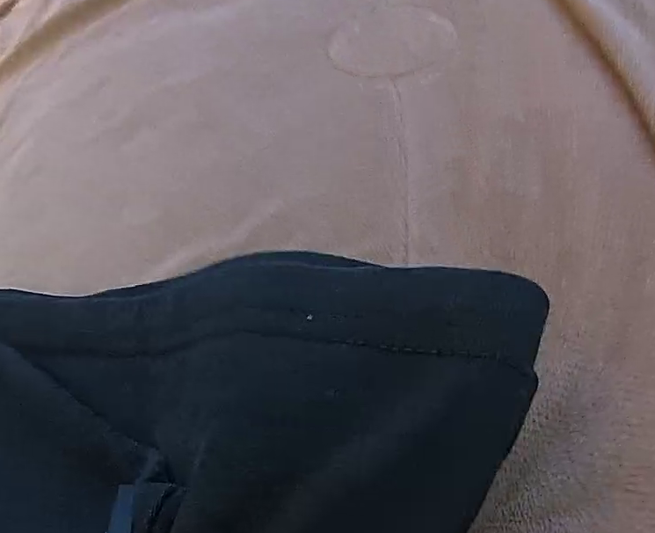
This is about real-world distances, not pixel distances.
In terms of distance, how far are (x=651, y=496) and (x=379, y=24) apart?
234mm

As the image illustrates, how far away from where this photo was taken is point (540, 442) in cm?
13.4

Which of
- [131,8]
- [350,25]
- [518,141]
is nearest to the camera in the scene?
[518,141]

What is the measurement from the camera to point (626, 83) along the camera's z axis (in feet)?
0.652

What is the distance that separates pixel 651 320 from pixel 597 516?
0.058 metres

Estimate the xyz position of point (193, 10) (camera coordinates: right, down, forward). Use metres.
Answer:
(-0.080, -0.176, 0.347)

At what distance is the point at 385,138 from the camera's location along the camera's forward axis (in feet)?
0.727

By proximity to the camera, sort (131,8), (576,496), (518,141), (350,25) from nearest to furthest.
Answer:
(576,496) → (518,141) → (350,25) → (131,8)

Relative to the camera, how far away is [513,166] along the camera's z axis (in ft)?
0.630

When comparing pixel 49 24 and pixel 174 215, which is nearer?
pixel 174 215

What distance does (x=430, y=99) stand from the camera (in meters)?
0.224

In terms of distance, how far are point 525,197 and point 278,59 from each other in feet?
0.502

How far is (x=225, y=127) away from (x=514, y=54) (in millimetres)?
138

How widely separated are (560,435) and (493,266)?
0.058 m

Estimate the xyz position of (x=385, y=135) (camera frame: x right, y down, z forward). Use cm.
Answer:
(2.5, -5.3, 22.3)

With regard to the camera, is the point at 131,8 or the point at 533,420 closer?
the point at 533,420

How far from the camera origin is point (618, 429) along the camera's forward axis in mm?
128

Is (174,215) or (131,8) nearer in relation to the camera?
(174,215)

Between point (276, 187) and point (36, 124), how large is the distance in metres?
0.213

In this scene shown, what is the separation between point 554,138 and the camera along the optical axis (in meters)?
0.194

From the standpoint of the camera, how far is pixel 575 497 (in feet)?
0.400

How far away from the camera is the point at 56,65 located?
0.383m

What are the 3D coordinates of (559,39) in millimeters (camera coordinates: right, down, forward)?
(110, -105, 228)
